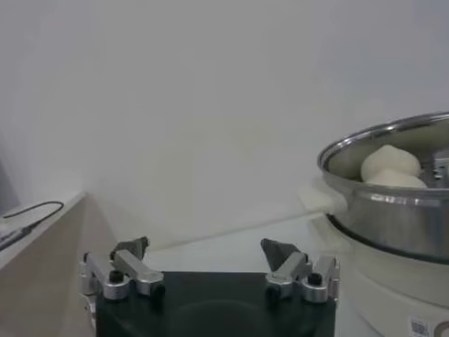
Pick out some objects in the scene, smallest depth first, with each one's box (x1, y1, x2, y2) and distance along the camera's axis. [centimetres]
white steamed bun: [367, 169, 427, 188], 41.8 cm
white steamed bun: [361, 145, 422, 181], 45.2 cm

